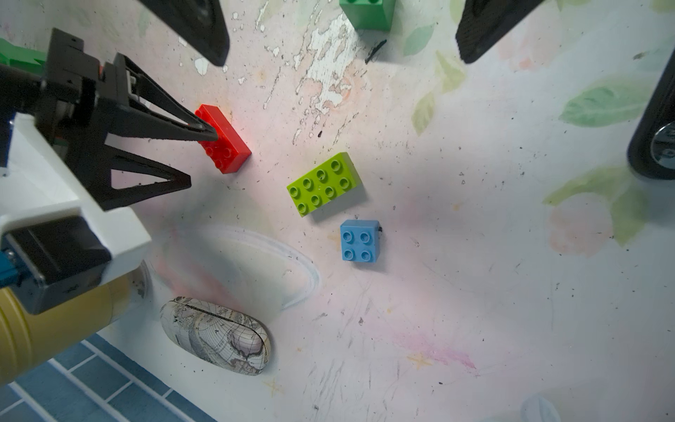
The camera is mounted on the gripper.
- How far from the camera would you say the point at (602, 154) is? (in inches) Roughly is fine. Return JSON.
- {"answer_in": 7}
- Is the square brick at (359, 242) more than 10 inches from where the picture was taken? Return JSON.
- {"answer": false}
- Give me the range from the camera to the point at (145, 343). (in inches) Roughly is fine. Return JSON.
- {"answer_in": 15}
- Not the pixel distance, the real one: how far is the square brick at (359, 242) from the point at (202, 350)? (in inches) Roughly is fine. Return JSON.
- {"answer_in": 9}
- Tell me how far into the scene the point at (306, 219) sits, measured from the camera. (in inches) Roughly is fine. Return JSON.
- {"answer_in": 10}
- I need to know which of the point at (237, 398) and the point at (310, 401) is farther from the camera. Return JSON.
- {"answer": "point at (237, 398)"}
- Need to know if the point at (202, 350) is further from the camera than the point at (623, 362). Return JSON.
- {"answer": true}
